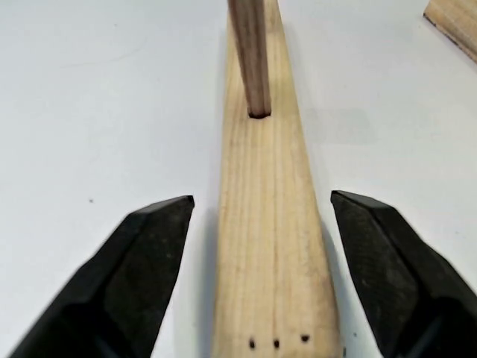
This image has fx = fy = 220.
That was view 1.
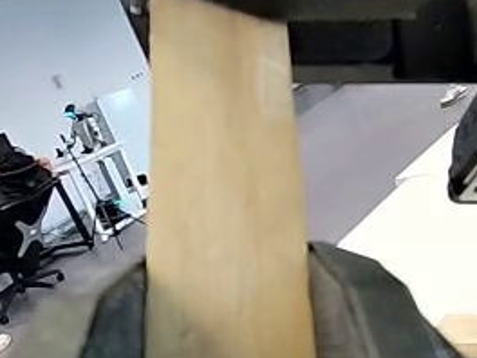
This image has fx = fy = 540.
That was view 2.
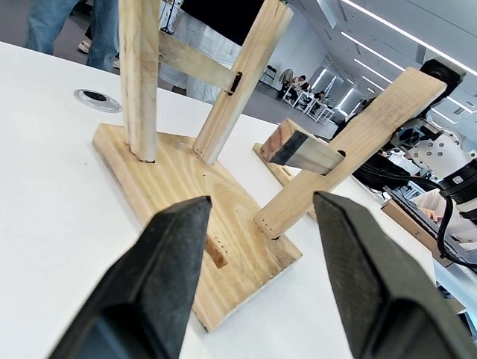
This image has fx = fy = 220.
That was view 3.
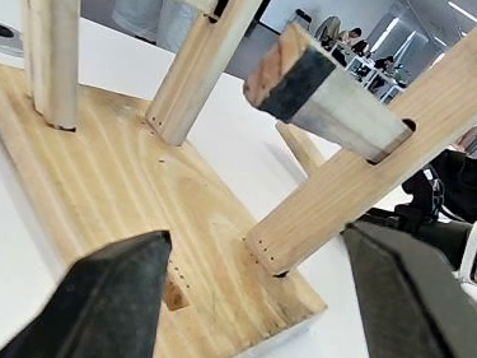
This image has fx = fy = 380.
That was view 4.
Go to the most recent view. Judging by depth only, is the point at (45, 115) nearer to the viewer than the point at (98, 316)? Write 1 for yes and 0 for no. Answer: 0
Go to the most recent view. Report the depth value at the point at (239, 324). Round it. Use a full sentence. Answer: The range from the camera to the point at (239, 324) is 0.20 metres.
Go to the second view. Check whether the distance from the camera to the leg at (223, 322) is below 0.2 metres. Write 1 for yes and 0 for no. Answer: 1
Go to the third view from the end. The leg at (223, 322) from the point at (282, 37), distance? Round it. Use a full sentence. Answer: The distance separating the leg at (223, 322) and the point at (282, 37) is roughly 0.05 metres.
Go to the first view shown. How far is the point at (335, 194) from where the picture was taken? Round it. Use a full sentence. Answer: Relative to the camera, the point at (335, 194) sits at a depth of 0.10 metres.
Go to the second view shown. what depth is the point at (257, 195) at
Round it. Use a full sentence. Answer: From where the picture was taken, the point at (257, 195) is about 0.09 metres away.
